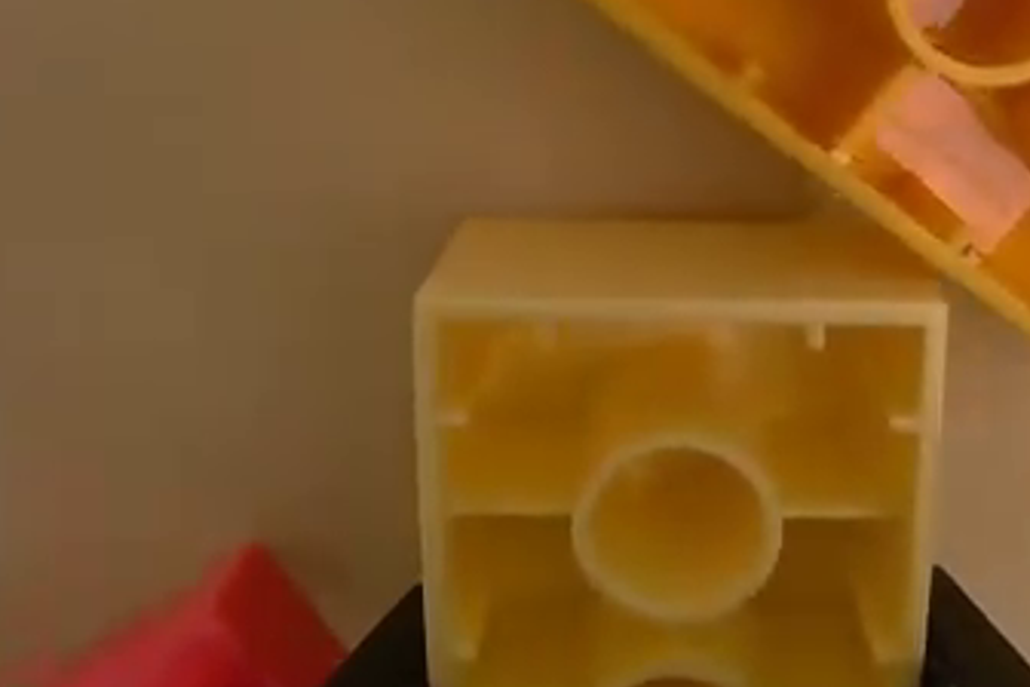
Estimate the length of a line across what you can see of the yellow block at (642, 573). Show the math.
Actual span ~ 3.1 cm
Edges: (424, 573), (927, 573)
Span in the image = 927 - 424 = 503 px
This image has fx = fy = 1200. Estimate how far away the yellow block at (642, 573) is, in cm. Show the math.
Distance = focal length * actual span / span in the image = 1200 * 3.1 / 503 = 7.4 cm
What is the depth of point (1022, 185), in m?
0.080
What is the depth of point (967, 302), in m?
0.098
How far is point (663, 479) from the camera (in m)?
0.078
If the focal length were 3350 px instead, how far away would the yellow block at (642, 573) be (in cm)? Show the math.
Distance = focal length * actual span / span in the image = 3350 * 3.1 / 503 = 20.6 cm
